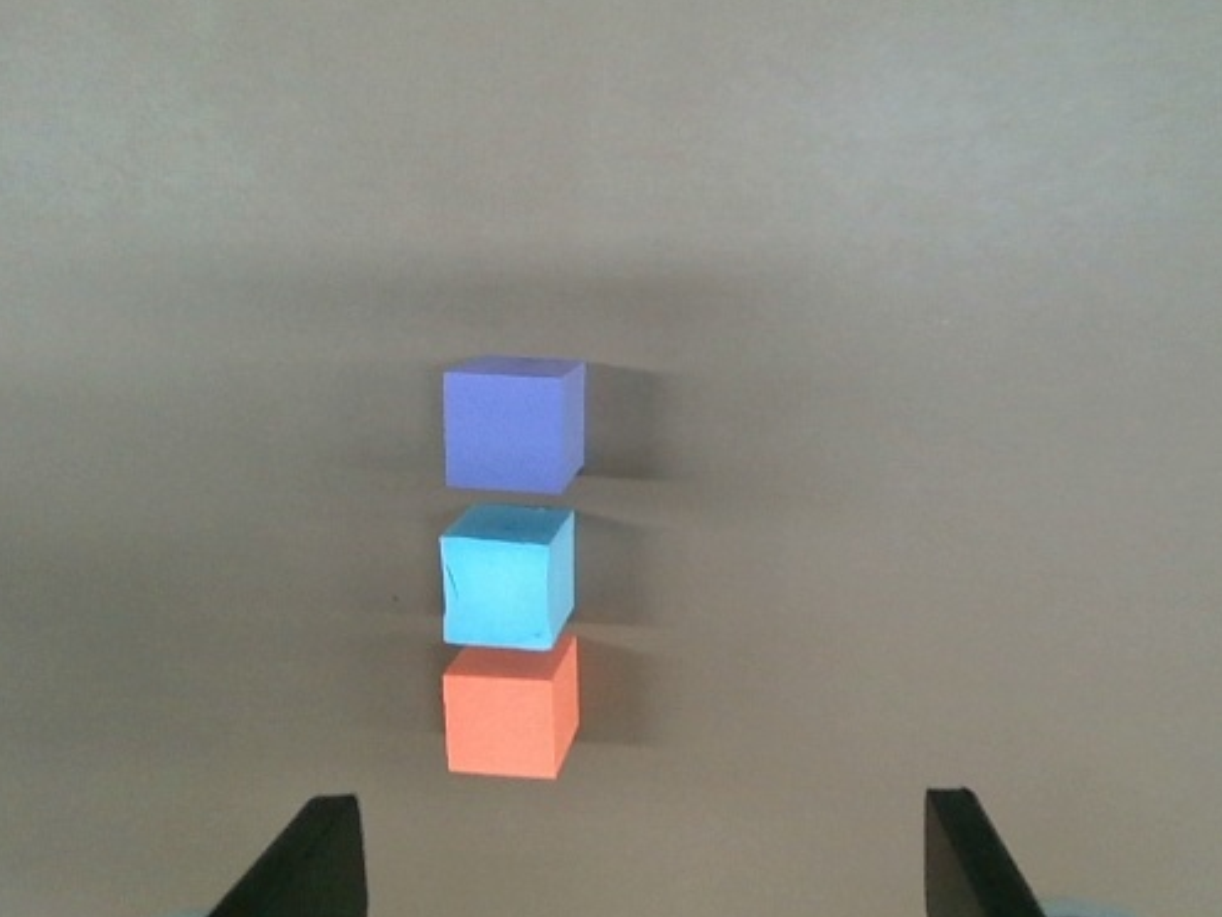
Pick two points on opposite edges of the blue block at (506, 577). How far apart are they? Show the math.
Actual size ≈ 7.9 cm
Edges: (506, 506), (506, 647)
Apparent size = 647 - 506 = 141 px
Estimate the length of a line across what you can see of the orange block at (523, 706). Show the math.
Actual size ≈ 7.6 cm
Edges: (444, 706), (577, 706)
Apparent size = 577 - 444 = 133 px
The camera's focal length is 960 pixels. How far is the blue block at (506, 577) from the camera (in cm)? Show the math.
Depth = focal length · actual size / apparent size = 960 · 7.9 / 141 = 53.8 cm
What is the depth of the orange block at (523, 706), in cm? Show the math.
Depth = focal length · actual size / apparent size = 960 · 7.6 / 133 = 54.9 cm
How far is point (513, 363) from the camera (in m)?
0.513
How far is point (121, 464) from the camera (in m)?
0.573
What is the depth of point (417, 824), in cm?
62.2
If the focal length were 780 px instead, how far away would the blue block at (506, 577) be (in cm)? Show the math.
Depth = focal length · actual size / apparent size = 780 · 7.9 / 141 = 43.7 cm
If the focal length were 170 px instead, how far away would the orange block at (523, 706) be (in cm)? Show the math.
Depth = focal length · actual size / apparent size = 170 · 7.6 / 133 = 9.7 cm
